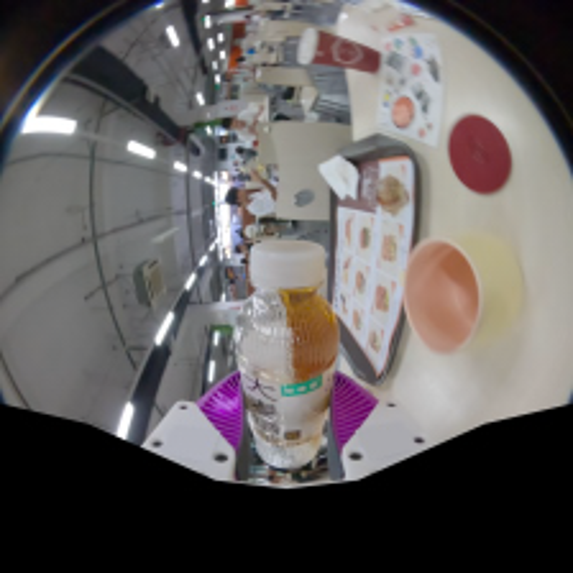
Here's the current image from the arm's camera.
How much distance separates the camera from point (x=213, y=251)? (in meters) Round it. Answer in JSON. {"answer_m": 7.6}
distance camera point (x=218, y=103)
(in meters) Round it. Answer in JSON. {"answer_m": 4.7}
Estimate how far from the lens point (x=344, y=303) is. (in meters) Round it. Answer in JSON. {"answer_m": 0.5}
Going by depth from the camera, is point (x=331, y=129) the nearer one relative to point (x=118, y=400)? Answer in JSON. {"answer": true}
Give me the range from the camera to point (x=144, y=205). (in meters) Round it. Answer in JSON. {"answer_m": 4.3}
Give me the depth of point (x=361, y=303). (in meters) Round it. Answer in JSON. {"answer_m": 0.4}
